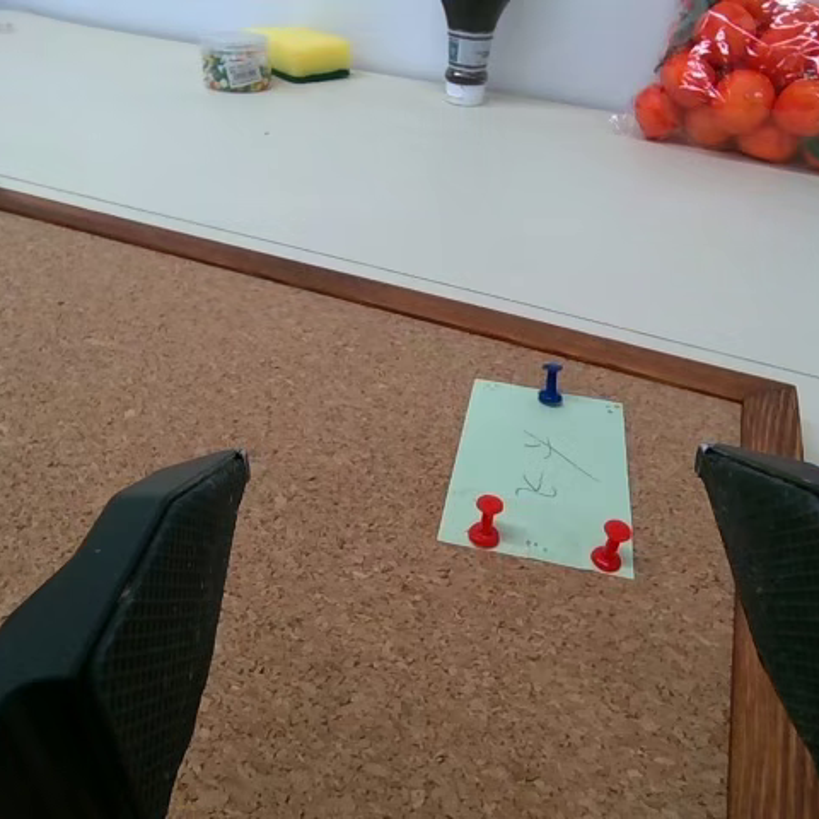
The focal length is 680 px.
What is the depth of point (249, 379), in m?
0.226
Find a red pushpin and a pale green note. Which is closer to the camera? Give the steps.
Red pushpin: pixel (606, 555), depth ≈ 17.3 cm
Pale green note: pixel (553, 461), depth ≈ 20.3 cm
Comparison: 17.3 < 20.3
Closer to the camera: red pushpin
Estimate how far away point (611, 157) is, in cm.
49.2
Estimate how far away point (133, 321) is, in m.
0.251
